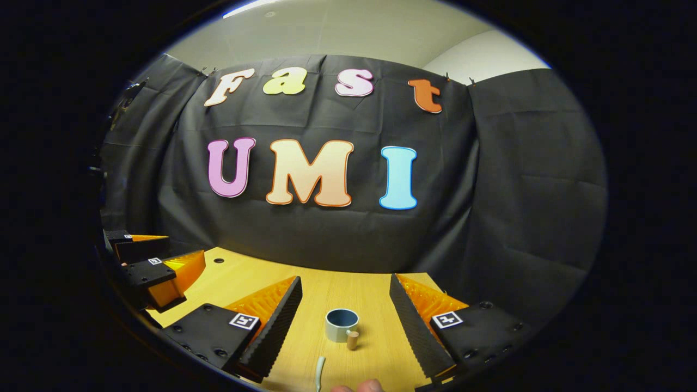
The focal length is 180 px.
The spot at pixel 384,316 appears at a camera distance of 42.2 centimetres.
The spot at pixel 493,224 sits 60.7 centimetres from the camera.
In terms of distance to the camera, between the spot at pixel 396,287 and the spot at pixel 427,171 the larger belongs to the spot at pixel 427,171.
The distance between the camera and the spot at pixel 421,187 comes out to 71.4 centimetres.
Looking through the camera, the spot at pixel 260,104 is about 62.6 centimetres away.
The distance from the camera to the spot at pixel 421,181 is 71.5 centimetres.
